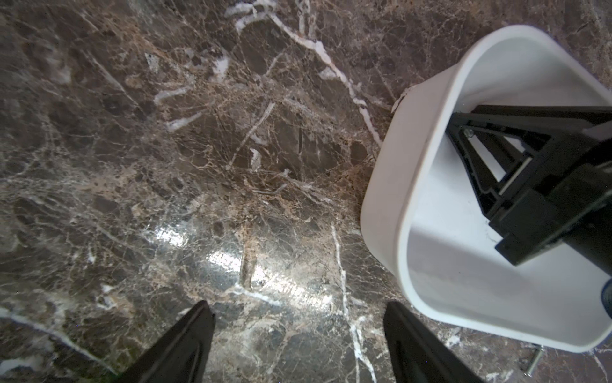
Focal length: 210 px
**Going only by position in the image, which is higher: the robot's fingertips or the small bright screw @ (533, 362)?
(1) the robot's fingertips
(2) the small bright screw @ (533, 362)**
1

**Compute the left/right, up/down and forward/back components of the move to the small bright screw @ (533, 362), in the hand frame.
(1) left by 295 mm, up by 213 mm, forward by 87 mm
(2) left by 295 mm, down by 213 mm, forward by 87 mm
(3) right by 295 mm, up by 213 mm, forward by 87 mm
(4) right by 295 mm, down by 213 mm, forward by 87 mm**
4

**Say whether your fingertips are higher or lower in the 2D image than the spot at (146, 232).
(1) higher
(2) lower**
2

